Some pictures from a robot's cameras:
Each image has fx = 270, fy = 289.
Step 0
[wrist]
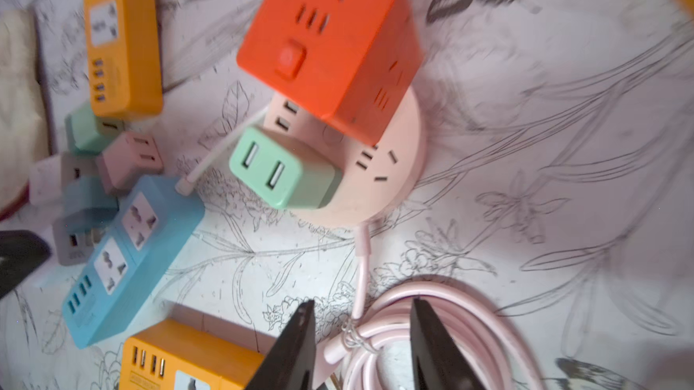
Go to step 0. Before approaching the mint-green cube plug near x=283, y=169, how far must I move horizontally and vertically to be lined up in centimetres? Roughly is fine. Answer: 4 centimetres left, then 3 centimetres up.
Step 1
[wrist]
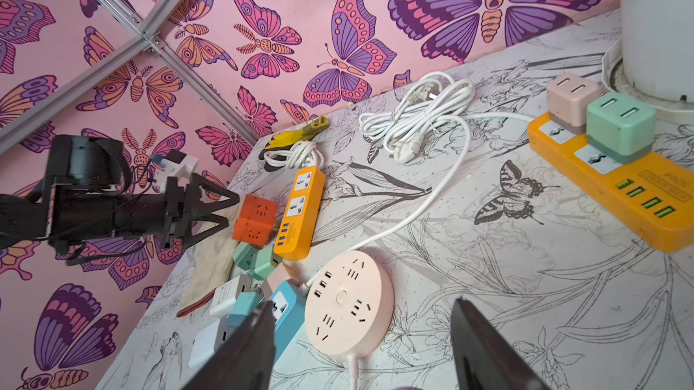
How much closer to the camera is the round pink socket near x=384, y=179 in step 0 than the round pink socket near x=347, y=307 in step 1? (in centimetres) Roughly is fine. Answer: 15 centimetres.
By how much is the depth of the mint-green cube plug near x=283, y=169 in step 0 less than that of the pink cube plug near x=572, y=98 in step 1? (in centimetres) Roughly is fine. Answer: 12 centimetres.
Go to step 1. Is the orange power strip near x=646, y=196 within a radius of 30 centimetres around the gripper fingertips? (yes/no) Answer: Yes.
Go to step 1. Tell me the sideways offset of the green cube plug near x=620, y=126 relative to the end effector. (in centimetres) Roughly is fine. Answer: 20 centimetres right.
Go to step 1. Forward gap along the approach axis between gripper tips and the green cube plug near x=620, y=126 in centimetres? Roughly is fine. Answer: 14 centimetres.
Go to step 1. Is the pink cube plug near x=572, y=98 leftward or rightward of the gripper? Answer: Right.
